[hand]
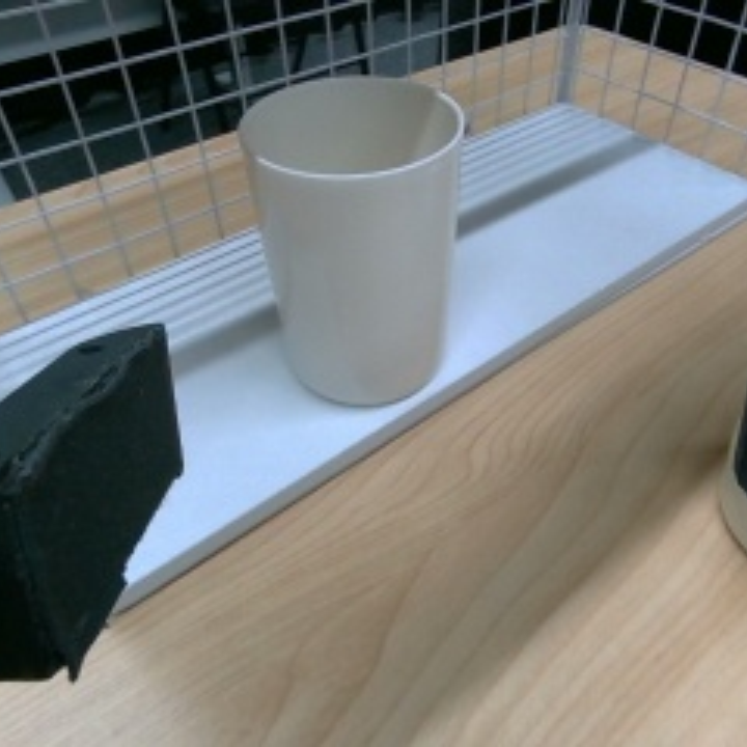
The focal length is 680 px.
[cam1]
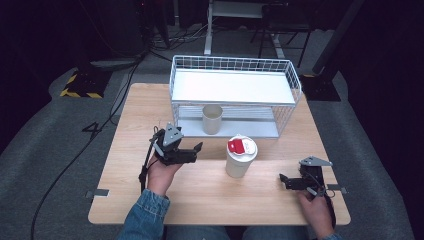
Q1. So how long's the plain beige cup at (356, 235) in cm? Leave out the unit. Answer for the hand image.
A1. 12

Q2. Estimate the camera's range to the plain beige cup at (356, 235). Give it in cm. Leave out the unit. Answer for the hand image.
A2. 21

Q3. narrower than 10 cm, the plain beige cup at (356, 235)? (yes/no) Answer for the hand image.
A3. yes

